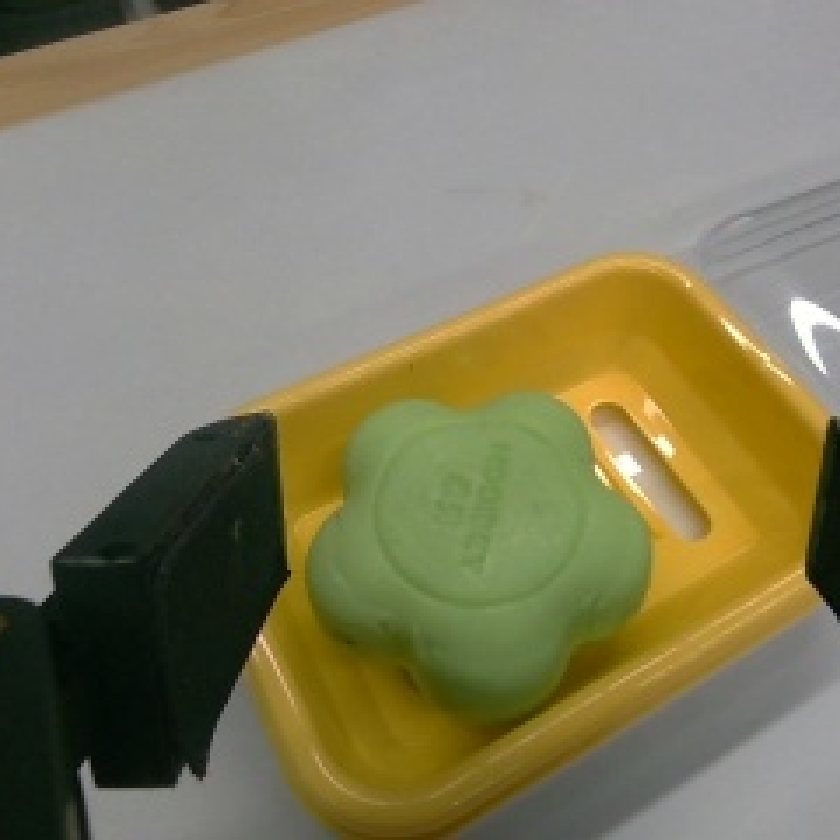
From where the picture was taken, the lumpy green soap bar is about 13.3 centimeters away.
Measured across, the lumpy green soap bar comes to 6.0 centimeters.
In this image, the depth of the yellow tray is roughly 19.5 centimeters.
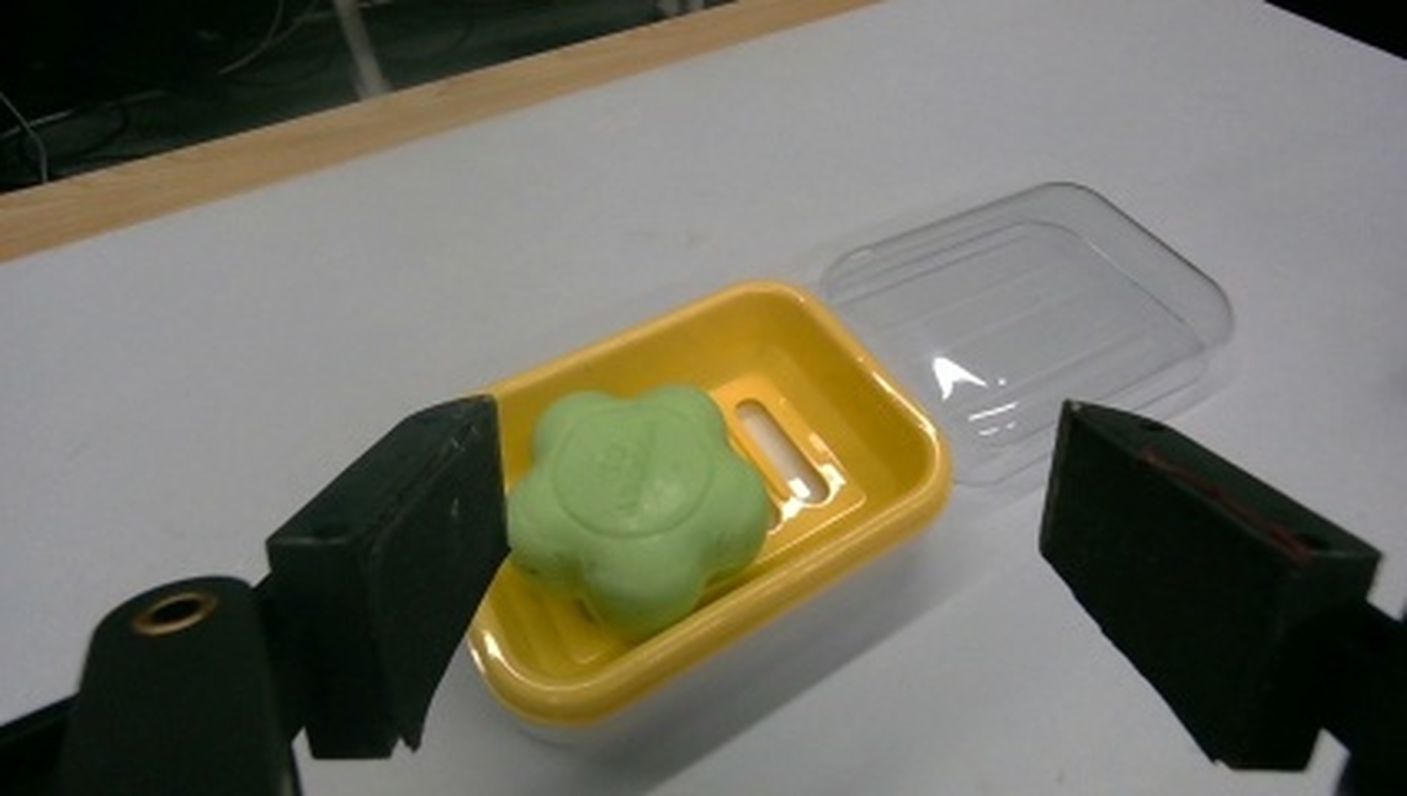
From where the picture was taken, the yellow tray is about 23.2 centimeters away.
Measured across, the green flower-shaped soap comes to 5.8 centimeters.
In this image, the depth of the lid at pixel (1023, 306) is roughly 27.3 centimeters.
